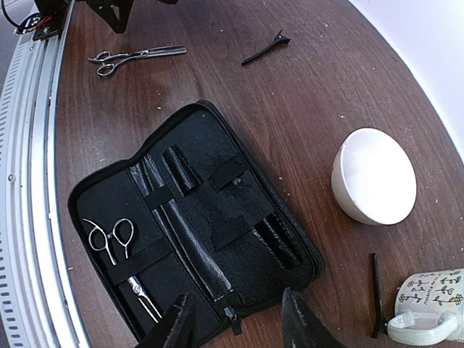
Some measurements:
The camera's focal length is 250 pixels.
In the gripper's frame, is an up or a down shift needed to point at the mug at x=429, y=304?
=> down
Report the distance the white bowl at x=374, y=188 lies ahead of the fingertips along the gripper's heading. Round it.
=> 0.20 m
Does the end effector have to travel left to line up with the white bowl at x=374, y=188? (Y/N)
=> N
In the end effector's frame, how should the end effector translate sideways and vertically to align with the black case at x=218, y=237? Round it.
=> 0.02 m left, 0.06 m down
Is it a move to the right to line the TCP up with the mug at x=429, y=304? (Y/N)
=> Y
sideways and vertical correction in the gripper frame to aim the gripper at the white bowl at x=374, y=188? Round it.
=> 0.18 m right, 0.05 m down
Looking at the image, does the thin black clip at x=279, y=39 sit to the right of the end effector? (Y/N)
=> Y
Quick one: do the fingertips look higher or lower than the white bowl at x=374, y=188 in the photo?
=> lower
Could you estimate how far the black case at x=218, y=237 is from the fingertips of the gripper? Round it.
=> 0.14 m
